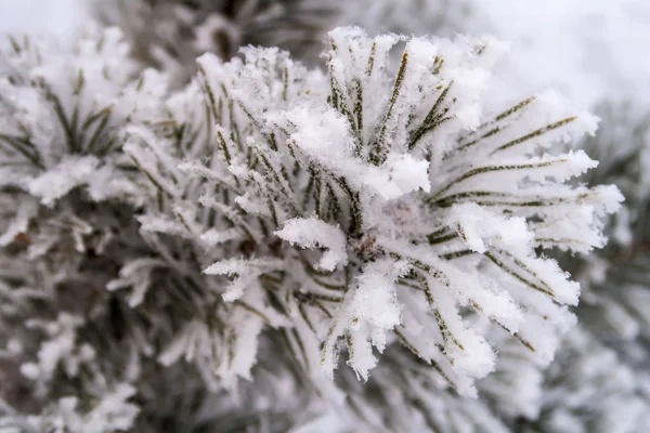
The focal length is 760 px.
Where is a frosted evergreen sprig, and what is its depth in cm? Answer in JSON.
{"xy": [372, 207], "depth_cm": 19.1}
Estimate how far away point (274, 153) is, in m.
0.190
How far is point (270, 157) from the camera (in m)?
0.188
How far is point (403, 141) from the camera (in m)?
0.184
